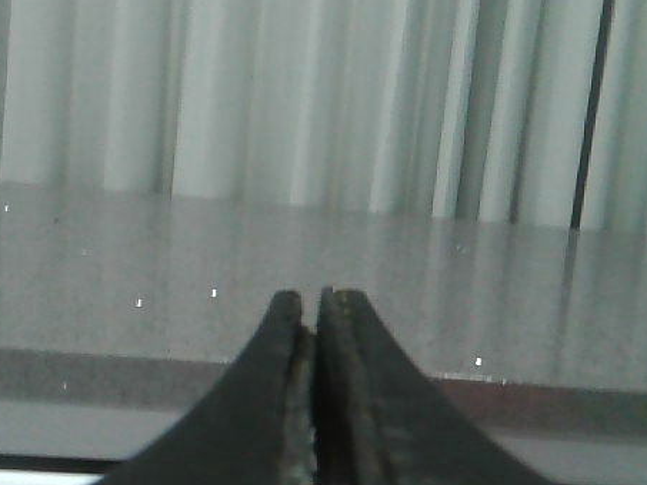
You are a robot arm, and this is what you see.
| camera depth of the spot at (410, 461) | 7.2 cm |
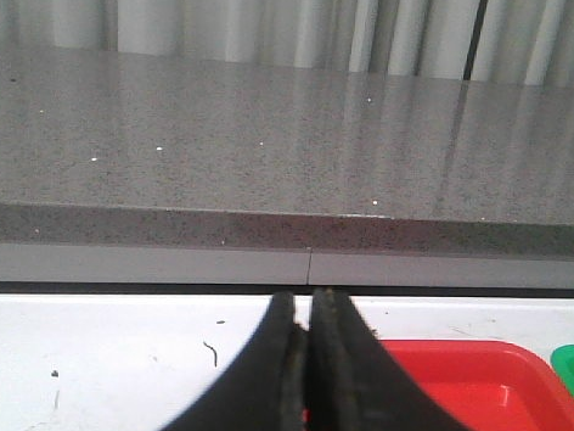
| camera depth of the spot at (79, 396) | 47.4 cm |
